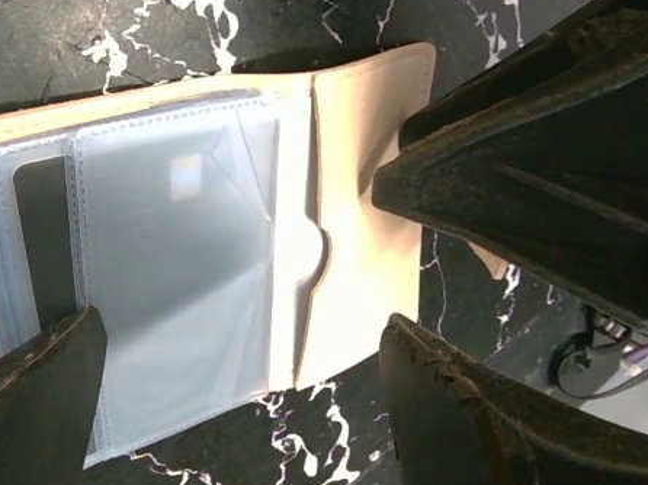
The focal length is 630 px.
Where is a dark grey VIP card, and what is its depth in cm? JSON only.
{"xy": [41, 188], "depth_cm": 13.5}
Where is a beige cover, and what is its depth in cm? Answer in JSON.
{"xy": [371, 92], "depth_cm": 17.9}
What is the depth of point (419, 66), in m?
0.188
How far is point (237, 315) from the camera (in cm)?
18.5
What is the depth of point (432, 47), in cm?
19.0
